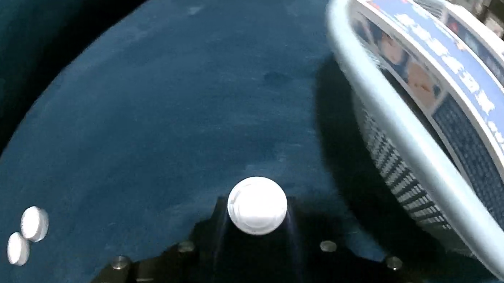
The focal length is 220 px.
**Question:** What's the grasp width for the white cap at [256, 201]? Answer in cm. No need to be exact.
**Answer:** around 3 cm

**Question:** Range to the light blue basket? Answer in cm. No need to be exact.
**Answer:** around 6 cm

